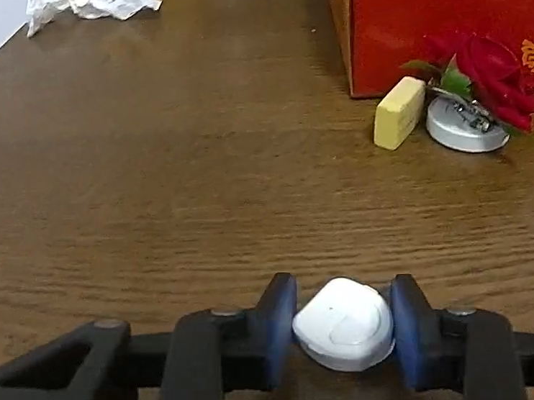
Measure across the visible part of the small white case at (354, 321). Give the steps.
Physical size ≈ 2.5 cm
Endpoints: (316, 361), (381, 295)
Apparent size = √((381 - 316)² + (361 - 295)²) = 93 px
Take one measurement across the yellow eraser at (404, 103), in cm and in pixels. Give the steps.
Physical size ≈ 3.8 cm
Endpoints: (375, 145), (422, 80)
Apparent size = √((422 - 375)² + (145 - 80)²) = 80 px
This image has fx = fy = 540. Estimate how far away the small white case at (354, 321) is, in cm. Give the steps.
Distance = focal length × physical size / apparent size = 540 × 2.5 / 93 = 14.5 cm
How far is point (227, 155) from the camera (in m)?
0.240
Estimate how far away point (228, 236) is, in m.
0.200
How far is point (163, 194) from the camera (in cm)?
21.9
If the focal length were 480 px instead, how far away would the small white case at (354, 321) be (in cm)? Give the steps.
Distance = focal length × physical size / apparent size = 480 × 2.5 / 93 = 12.9 cm
